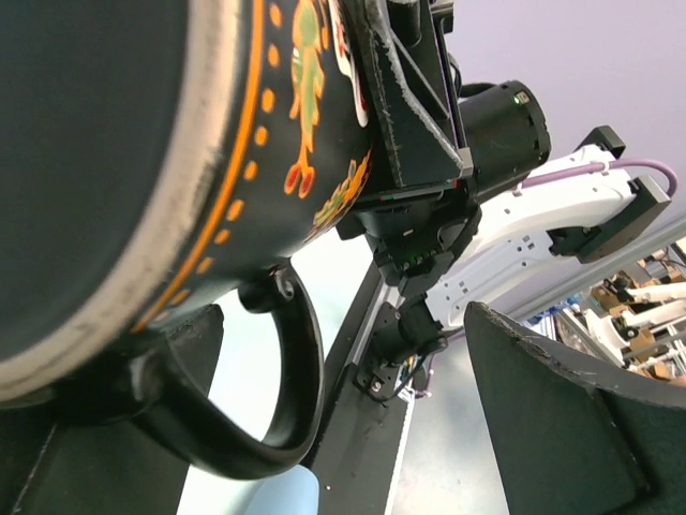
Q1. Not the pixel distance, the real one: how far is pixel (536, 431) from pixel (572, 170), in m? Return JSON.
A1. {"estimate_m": 0.341}

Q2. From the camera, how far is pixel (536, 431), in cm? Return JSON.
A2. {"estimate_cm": 9.0}

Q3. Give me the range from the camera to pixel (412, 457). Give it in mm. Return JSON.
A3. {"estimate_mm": 611}

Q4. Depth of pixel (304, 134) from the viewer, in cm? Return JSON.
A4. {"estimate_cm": 7.2}

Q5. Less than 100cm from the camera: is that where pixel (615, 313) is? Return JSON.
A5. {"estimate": false}

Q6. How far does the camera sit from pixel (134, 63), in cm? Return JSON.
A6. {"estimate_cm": 4.7}

